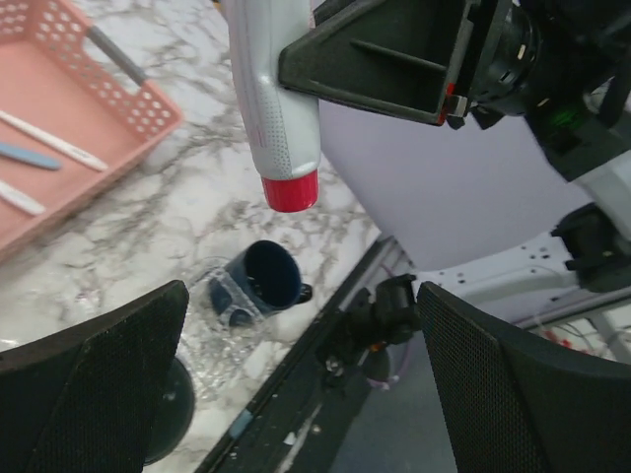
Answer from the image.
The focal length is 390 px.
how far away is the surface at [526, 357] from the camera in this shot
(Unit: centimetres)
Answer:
Its depth is about 7.5 cm.
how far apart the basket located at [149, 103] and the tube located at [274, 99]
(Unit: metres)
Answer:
Approximately 0.403 m.
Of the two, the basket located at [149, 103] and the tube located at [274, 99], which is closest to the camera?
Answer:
The tube is the nearer one.
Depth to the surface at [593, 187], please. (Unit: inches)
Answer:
About 12.9 in from the camera.
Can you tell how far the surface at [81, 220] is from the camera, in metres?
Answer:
Around 0.422 m.
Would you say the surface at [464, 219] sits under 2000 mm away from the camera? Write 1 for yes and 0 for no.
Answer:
1
